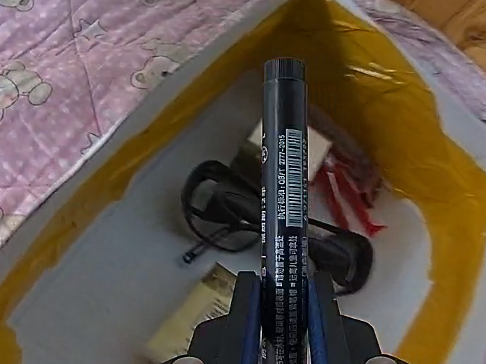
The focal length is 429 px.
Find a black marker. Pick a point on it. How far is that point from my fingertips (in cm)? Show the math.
Where the fingertips would meet: at (281, 285), depth ≈ 13.1 cm
Black marker: at (282, 251), depth ≈ 12.1 cm
Forward = object depth − fingertip depth = 12.1 − 13.1 = -1.0 cm
Right of the fingertips ≈ 0.0 cm
Down from the fingertips ≈ -1.3 cm
Total distance = √(forward² + right² + down²) = √((-1.0)² + 0.0² + (-1.3)²) = 1.6 cm
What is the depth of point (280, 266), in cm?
12.0
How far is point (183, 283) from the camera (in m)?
0.27
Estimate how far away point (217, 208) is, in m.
0.28
